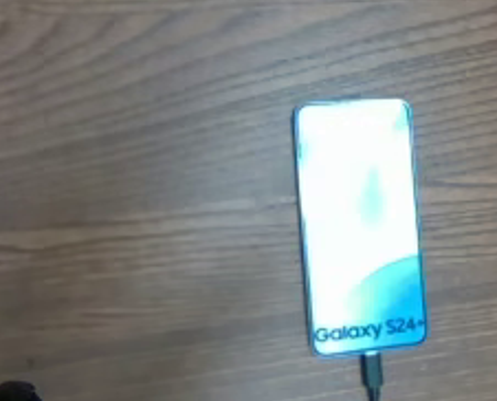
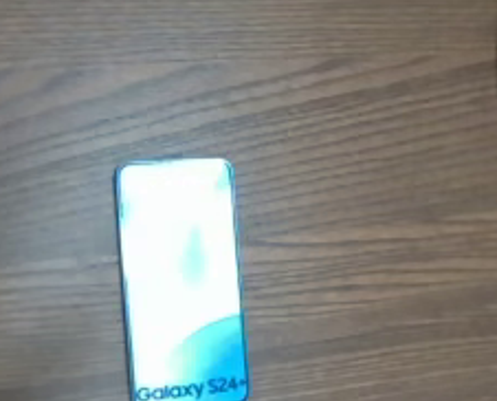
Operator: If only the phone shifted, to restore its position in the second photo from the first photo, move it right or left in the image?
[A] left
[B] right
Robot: [A] left
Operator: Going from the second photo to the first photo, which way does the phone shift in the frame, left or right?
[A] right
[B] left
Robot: [A] right
